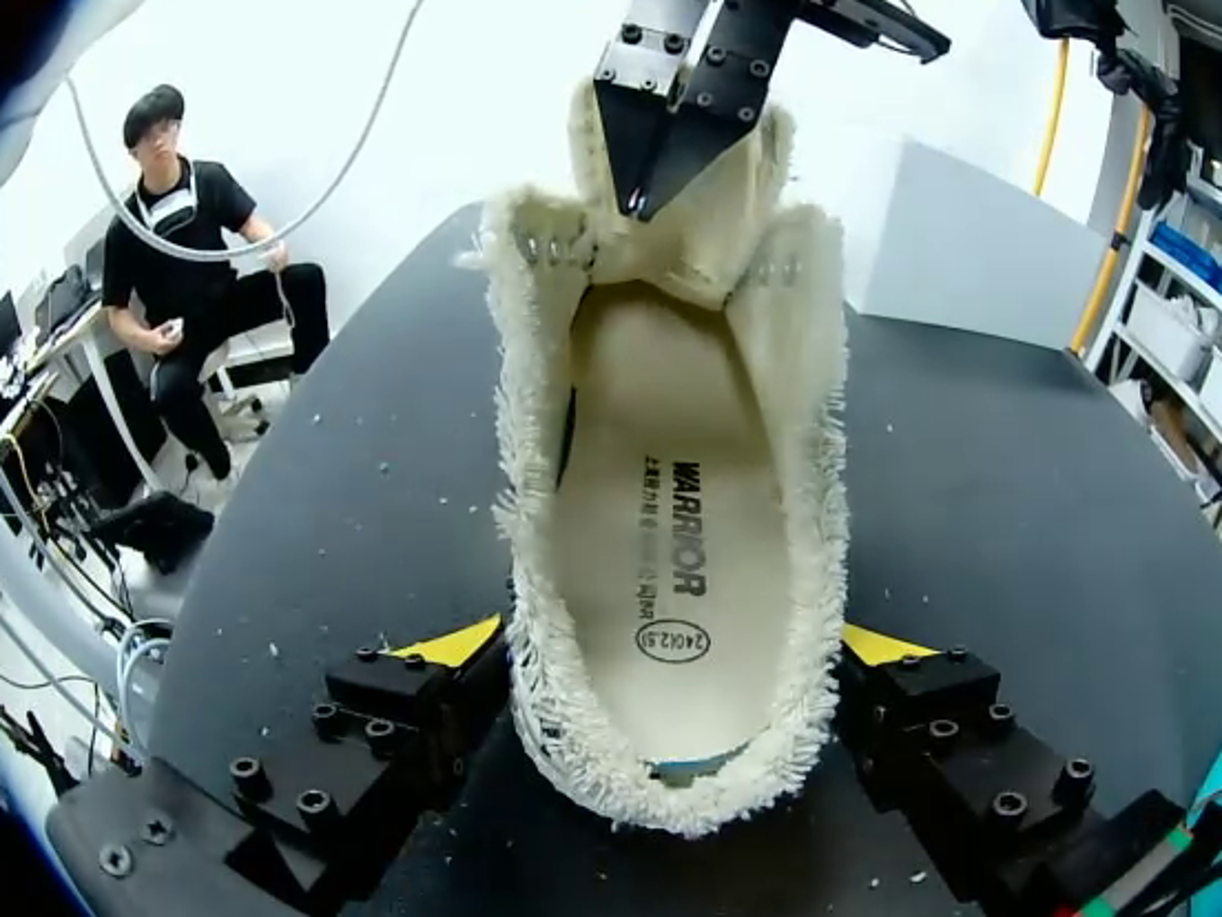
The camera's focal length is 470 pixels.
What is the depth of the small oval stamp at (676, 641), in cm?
10.9
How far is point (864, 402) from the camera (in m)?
0.229
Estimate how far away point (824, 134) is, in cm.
31.8
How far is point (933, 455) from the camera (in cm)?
20.2
